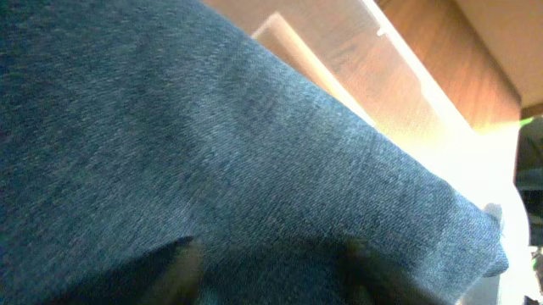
What depth would a depth sensor at the camera report for point (x=359, y=277)? Round it. Tell me briefly.
=> Maybe 3 inches.
Measured from the camera, is point (x=397, y=71) farther than point (x=515, y=89)? Reply YES or NO.
=> NO
distance camera point (x=392, y=130)
Round it. Tell me briefly.
=> About 13 inches from the camera.
